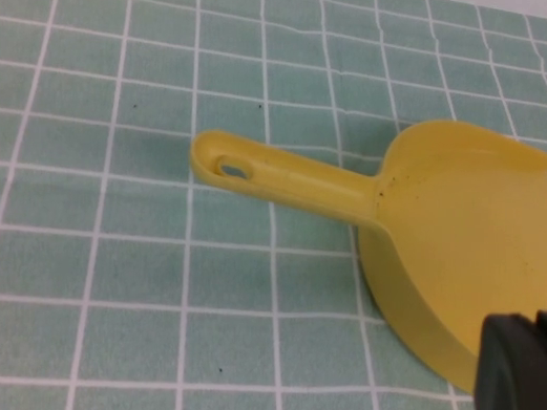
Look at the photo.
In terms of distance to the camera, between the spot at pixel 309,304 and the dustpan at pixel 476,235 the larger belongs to the dustpan at pixel 476,235.
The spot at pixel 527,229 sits 0.43 m from the camera.
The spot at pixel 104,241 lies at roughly 0.36 m from the camera.
